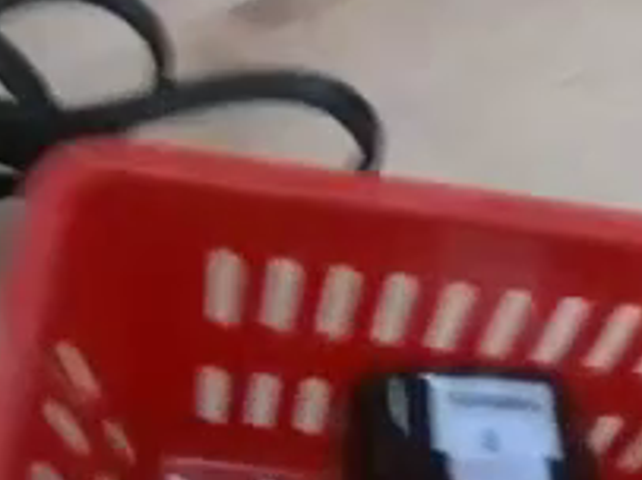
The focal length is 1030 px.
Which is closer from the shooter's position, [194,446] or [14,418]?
[14,418]

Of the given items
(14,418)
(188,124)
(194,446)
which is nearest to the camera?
(14,418)

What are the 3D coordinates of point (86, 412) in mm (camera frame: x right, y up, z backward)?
(-27, -20, -117)

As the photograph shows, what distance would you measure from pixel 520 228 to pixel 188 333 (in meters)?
0.042

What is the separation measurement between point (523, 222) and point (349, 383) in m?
0.033

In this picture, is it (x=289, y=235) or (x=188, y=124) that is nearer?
(x=289, y=235)

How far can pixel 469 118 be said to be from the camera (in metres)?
0.194

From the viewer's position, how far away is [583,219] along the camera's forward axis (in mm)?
115

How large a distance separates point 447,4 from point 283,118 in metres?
0.045

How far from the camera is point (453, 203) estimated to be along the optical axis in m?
0.113

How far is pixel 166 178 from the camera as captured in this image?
0.109 metres

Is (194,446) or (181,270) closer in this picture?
(181,270)

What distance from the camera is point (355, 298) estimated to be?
4.78 inches

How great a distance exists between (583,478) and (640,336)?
0.020 meters

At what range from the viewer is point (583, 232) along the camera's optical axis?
0.114m

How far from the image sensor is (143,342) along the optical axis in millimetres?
127

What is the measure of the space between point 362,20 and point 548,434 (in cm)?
10.6

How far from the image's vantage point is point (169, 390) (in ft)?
0.437

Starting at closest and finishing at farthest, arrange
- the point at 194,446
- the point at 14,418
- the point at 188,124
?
the point at 14,418
the point at 194,446
the point at 188,124

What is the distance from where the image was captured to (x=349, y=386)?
13.1cm

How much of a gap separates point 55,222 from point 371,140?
4.9 centimetres

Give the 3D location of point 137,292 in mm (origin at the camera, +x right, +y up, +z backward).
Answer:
(-21, -6, -120)

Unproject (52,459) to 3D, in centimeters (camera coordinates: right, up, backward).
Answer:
(-2.8, -2.3, -10.7)
